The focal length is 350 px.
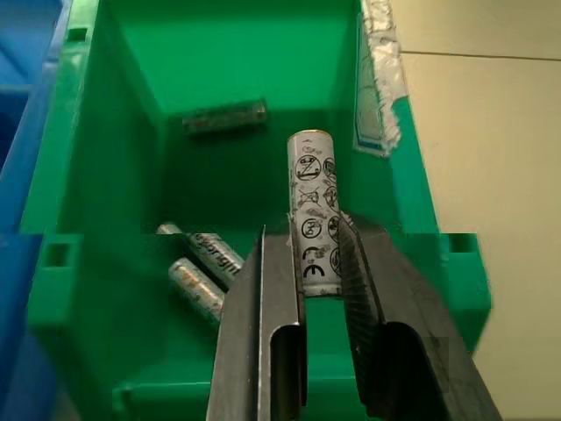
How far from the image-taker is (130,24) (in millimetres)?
177

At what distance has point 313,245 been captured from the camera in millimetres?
93

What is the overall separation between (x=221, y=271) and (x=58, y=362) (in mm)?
89

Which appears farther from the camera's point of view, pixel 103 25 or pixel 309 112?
pixel 309 112

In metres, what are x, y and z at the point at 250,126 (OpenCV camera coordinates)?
(-0.018, -0.057, 0.238)

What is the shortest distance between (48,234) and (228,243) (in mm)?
109

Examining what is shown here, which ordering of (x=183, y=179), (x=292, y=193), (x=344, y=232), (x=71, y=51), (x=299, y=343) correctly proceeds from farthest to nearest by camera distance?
1. (x=183, y=179)
2. (x=71, y=51)
3. (x=292, y=193)
4. (x=344, y=232)
5. (x=299, y=343)

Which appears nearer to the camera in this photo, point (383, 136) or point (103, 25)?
point (383, 136)

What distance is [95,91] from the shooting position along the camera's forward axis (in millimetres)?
143

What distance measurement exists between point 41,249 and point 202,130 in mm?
149

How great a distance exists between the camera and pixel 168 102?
0.772 feet

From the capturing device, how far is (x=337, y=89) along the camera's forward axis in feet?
0.729

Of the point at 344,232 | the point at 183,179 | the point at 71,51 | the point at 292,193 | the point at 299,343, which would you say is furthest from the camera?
the point at 183,179

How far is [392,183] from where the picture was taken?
0.383 ft

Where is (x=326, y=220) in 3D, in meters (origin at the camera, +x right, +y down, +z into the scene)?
(0.014, 0.003, 0.097)

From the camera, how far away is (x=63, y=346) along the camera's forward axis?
3.68 inches

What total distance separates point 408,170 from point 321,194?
0.117 feet

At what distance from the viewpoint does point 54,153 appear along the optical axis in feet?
0.382

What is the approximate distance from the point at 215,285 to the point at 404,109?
121 millimetres

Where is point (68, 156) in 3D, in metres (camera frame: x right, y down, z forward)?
(-0.071, -0.018, 0.116)

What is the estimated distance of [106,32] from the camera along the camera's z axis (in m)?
0.158

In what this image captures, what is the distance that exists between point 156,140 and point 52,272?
5.64 inches

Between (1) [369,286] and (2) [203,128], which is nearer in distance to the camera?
(1) [369,286]
